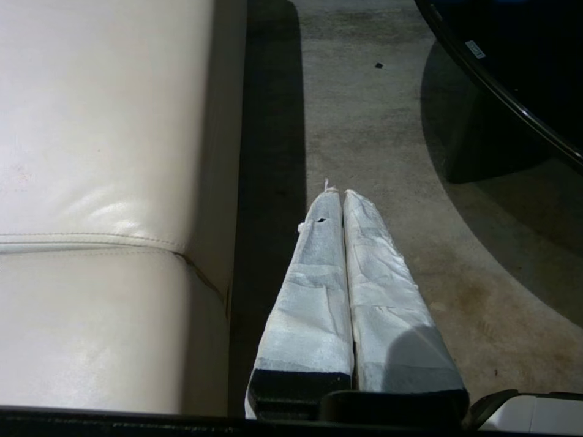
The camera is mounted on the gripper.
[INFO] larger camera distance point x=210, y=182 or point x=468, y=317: point x=468, y=317
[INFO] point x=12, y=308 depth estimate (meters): 0.313
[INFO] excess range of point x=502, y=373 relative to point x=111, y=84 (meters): 0.261
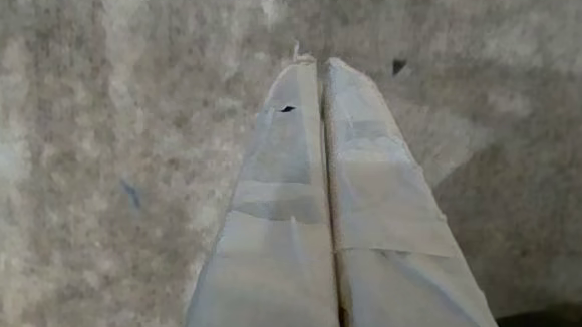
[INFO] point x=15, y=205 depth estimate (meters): 0.558
